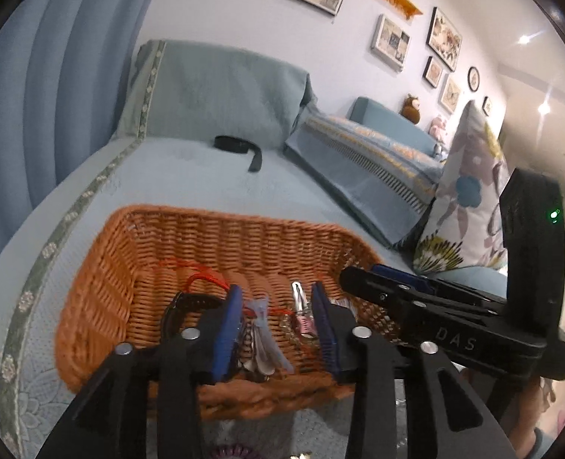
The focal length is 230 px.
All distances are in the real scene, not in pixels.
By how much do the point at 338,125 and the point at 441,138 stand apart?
4.334ft

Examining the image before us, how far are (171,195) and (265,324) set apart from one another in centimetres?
31.4

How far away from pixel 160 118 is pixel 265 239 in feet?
2.685

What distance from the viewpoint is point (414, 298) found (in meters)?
0.104

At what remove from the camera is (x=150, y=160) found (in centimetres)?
51.6

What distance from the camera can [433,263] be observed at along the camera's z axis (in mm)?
383

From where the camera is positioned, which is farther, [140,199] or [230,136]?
[230,136]

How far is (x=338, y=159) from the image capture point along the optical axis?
2.304 feet

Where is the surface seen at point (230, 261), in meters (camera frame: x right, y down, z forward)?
(-0.056, 0.035, 0.245)

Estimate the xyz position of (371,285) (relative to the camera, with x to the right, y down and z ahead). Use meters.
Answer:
(0.056, 0.035, 0.134)

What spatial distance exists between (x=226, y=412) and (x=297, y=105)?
3.638ft

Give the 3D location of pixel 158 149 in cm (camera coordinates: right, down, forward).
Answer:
(-39.2, -25.7, 62.1)

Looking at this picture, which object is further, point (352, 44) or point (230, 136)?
point (352, 44)

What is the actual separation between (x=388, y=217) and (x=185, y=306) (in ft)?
1.582

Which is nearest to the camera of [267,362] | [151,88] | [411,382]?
[411,382]

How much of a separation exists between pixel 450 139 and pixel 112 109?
2358 mm

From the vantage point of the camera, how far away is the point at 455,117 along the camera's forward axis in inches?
59.27

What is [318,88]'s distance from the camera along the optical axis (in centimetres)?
109.4

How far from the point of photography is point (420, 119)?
142.9 centimetres

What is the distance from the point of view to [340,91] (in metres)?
1.140

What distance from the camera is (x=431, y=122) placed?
1469 mm

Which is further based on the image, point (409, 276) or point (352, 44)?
point (352, 44)

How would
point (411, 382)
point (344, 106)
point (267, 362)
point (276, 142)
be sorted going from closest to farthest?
point (411, 382), point (267, 362), point (276, 142), point (344, 106)
